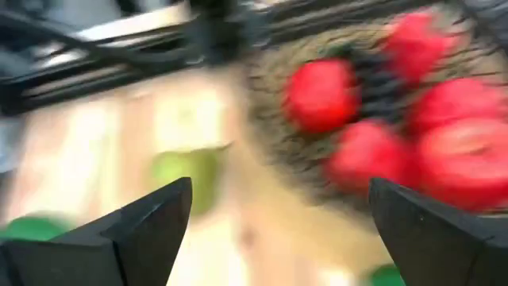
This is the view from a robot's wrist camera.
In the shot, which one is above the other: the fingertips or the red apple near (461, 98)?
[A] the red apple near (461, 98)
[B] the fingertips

A

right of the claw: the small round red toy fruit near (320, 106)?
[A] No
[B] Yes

B

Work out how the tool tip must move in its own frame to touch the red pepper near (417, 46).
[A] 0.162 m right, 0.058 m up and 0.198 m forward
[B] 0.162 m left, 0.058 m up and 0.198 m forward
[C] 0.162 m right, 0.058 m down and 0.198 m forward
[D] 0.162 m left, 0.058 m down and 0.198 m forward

A

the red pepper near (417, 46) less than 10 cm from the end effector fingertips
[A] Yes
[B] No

B

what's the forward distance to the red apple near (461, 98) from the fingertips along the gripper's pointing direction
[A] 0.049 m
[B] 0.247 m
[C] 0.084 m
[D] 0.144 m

D

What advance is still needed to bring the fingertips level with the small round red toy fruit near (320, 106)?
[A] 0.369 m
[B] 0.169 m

B

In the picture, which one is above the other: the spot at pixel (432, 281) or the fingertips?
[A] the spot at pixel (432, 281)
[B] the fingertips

B

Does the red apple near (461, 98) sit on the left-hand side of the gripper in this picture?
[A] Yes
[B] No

B

